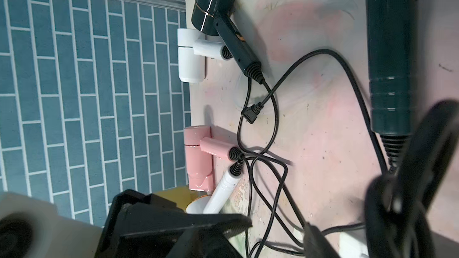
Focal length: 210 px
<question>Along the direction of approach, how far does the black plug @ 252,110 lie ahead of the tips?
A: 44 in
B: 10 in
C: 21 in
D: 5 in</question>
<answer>B</answer>
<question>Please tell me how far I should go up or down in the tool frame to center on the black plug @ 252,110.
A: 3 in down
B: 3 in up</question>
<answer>A</answer>
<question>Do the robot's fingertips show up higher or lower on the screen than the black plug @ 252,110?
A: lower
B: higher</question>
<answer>A</answer>
